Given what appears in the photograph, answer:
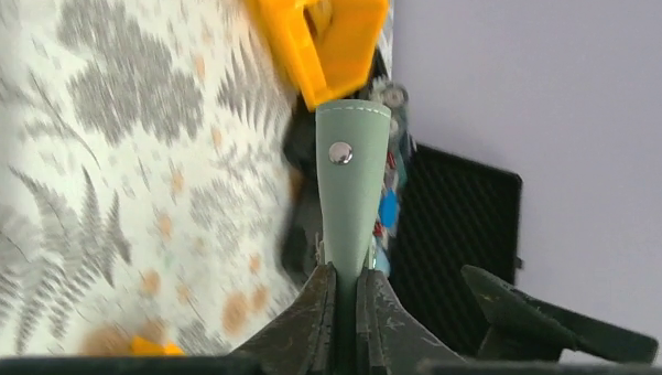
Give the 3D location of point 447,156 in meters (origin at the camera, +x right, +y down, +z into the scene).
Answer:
(0.201, -0.053, 0.808)

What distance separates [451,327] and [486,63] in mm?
472

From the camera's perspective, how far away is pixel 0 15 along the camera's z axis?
0.249 meters

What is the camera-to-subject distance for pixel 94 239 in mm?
299

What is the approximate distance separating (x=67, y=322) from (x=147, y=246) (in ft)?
0.241

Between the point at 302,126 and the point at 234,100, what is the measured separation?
0.353 feet

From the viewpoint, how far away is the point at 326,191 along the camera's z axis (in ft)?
0.426

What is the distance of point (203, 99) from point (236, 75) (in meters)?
0.055

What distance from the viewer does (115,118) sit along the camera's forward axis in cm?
31.4

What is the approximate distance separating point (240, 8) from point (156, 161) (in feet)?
0.574

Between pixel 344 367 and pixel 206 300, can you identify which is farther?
pixel 206 300

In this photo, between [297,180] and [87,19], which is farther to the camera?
[297,180]

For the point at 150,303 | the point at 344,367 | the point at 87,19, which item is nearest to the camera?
the point at 344,367

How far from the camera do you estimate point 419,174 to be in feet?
2.589

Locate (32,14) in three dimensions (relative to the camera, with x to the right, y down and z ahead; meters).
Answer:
(-0.158, -0.091, 0.264)

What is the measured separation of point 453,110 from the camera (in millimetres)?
872

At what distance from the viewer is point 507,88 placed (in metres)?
0.833

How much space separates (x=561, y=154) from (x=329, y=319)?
80.4 cm

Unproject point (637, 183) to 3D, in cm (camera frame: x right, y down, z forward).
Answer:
(50.1, -0.7, 74.5)

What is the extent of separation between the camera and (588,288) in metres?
0.769

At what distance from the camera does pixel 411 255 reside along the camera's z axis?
722 millimetres

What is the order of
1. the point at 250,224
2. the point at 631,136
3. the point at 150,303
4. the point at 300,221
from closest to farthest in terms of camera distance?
the point at 150,303, the point at 250,224, the point at 300,221, the point at 631,136
